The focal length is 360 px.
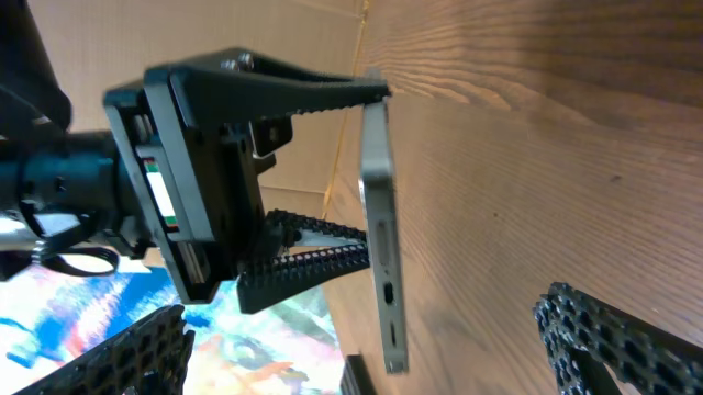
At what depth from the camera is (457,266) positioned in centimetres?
33.0

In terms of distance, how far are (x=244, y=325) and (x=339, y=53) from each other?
705mm

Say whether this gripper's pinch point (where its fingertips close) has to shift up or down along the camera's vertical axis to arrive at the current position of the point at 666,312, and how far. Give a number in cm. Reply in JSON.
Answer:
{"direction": "down", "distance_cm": 2.1}

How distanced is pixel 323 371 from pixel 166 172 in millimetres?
1049

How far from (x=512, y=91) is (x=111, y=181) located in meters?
0.278

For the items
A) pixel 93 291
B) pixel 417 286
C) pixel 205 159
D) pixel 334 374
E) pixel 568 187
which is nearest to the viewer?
pixel 205 159

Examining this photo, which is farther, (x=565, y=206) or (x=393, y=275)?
(x=565, y=206)

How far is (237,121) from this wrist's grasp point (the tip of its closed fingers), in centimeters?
7.8

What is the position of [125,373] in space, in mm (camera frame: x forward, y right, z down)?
(75, -47, 38)

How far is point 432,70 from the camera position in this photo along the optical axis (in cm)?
41.6

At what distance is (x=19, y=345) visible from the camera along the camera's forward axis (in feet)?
2.636

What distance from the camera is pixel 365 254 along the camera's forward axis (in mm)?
175

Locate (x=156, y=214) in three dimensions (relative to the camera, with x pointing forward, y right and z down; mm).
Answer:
(136, -73, 7)

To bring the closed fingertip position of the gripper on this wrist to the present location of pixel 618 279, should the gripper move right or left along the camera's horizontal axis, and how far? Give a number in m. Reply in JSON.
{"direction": "right", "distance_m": 0.146}

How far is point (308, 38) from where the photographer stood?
701mm

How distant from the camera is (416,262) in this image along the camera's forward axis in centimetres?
40.6

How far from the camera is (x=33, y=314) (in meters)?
0.790

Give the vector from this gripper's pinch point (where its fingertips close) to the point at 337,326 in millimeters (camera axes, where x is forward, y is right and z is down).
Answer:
(578, -19, 213)

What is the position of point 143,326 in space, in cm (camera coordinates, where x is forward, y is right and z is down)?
(8.0, -4.7, 3.0)

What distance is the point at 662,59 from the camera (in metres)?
0.180

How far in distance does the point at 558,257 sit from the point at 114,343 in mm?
239

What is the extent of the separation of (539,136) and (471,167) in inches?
3.06

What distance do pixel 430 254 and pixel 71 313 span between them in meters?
0.865

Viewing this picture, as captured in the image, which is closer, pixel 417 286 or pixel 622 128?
pixel 622 128

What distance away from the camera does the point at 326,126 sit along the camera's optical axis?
2.544 ft

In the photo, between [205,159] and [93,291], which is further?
[93,291]

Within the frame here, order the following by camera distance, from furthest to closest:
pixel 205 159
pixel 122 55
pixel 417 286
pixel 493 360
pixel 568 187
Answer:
pixel 122 55 → pixel 417 286 → pixel 493 360 → pixel 568 187 → pixel 205 159
